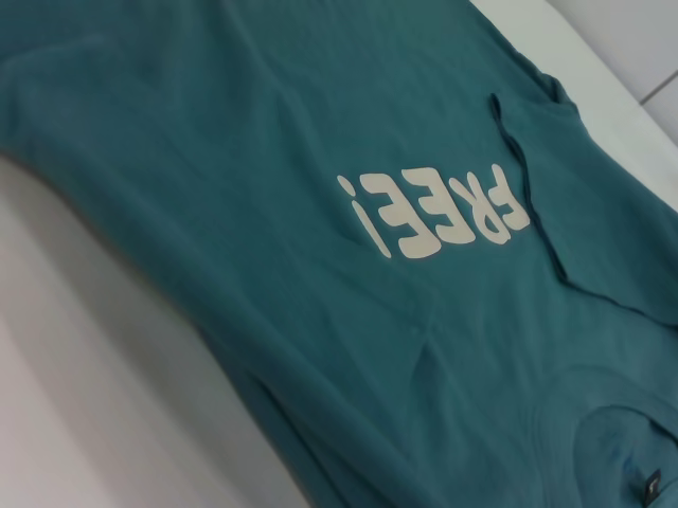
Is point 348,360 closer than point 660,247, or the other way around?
point 348,360

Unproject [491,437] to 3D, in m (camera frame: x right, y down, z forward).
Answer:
(0.069, 0.078, 0.282)

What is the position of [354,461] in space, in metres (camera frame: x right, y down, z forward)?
(0.008, 0.072, 0.230)

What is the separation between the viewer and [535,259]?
0.41 metres

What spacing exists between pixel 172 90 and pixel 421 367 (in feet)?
0.55

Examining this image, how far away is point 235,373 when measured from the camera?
9.10 inches

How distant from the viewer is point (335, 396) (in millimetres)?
235

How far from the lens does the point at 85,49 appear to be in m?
0.28

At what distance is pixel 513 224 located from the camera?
1.373 feet

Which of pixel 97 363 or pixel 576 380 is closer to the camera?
pixel 97 363

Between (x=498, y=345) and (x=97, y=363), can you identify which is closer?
(x=97, y=363)

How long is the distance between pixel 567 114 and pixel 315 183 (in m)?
0.35

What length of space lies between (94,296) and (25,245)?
1.08 inches

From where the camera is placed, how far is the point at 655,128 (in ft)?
2.63

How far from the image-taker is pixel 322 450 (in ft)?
0.76

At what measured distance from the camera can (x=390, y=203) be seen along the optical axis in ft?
1.15

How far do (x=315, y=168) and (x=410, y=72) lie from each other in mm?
179

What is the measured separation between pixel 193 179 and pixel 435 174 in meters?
0.18

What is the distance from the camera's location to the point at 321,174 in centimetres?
32.2

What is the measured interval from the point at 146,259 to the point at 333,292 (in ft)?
0.28

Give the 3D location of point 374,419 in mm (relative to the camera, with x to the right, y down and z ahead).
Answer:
(16, 62, 249)

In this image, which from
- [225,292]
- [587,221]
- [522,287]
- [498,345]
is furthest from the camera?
[587,221]

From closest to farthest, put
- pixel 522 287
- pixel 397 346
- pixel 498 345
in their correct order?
pixel 397 346 → pixel 498 345 → pixel 522 287
